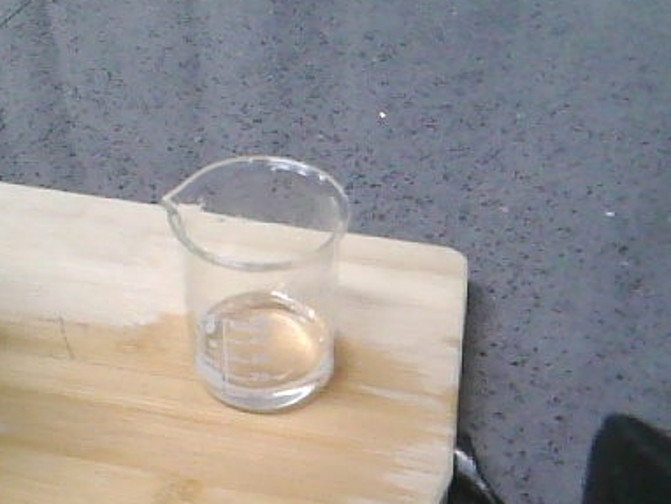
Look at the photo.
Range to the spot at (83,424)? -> 24.5 cm
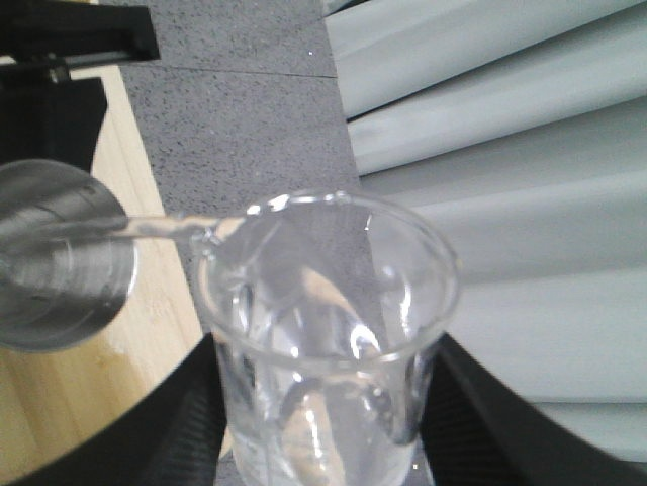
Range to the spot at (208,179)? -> 39.0 cm
